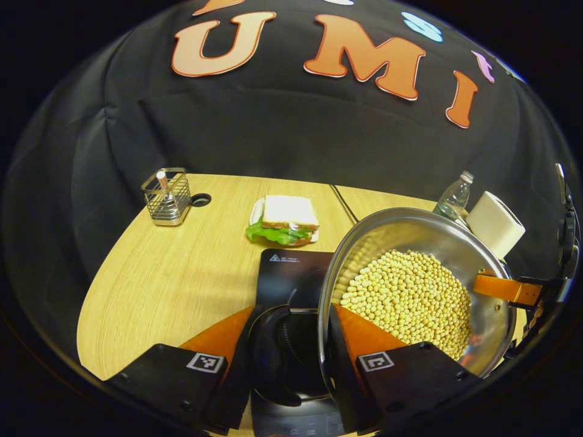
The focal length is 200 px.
**Question:** Could you estimate how far the bottle at column 453, row 197 is from the camera? No need to be exact.
**Answer:** In this image, the depth of the bottle at column 453, row 197 is roughly 28 cm.

**Question:** Please report the distance between the lens and the surface at column 348, row 179. No need to be exact.
**Answer:** Relative to the camera, the surface at column 348, row 179 sits at a depth of 61 cm.

**Question:** Give me the depth of the pot at column 415, row 285. No need to be exact.
**Answer:** The distance from the camera to the pot at column 415, row 285 is 16 cm.

**Question:** How distant is the bottle at column 453, row 197 from the pot at column 415, row 285? No need to be exact.
**Answer:** The real-world distance between the pot at column 415, row 285 and the bottle at column 453, row 197 is approximately 26 cm.

**Question:** Give me the depth of the surface at column 277, row 193. No need to be exact.
**Answer:** The estimated depth of the surface at column 277, row 193 from the camera is 48 cm.

**Question:** Of the surface at column 186, row 331 and the surface at column 310, row 104, which is a longer way from the camera?
**Answer:** Checking the surface at column 186, row 331 against the surface at column 310, row 104, the farther from the camera turns out to be the surface at column 310, row 104.

**Question:** Need the farther of the surface at column 221, row 106 and the surface at column 205, row 308 from the camera.
**Answer:** Of the surface at column 221, row 106 and the surface at column 205, row 308, the one farther from the camera is the surface at column 221, row 106.

